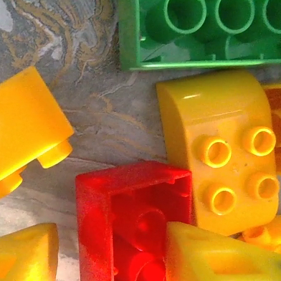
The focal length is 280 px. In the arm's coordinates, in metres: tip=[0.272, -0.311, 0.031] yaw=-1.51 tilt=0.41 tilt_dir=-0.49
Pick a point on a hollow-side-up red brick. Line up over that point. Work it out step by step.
Hollow-side-up red brick: pixel (102, 211)
Going straight down, the gripper lands at: (109, 238)
Offset right in the picture ≈ -0.005 m
Offset up in the picture ≈ 0.014 m
Picture right, in the arm's axes = (cos(yaw), sin(yaw)) = (cos(-1.51), sin(-1.51)) = (0.061, -0.998)
Picture up, in the arm's axes = (-sin(yaw), cos(yaw)) = (0.998, 0.061)
Move = offset right * picture right + offset up * picture up = -0.005 * (0.061, -0.998) + 0.014 * (0.998, 0.061) = (0.014, 0.006) m
Goal = tip + move = (0.272, -0.311) + (0.014, 0.006) = (0.286, -0.305) m
Length of the move = sqrt(0.014^2 + 0.006^2) = 0.015 m
Already lined up (within 0.02 m)? 0.015 < 0.02, so yes
